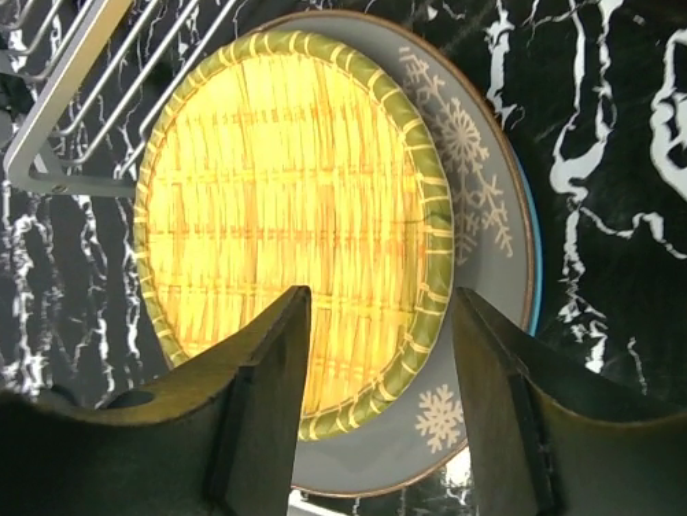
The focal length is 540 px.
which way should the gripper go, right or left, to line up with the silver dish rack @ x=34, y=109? Left
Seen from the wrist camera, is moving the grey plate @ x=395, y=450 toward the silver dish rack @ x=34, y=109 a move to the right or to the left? Left
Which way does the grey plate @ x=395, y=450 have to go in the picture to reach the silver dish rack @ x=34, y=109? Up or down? Up
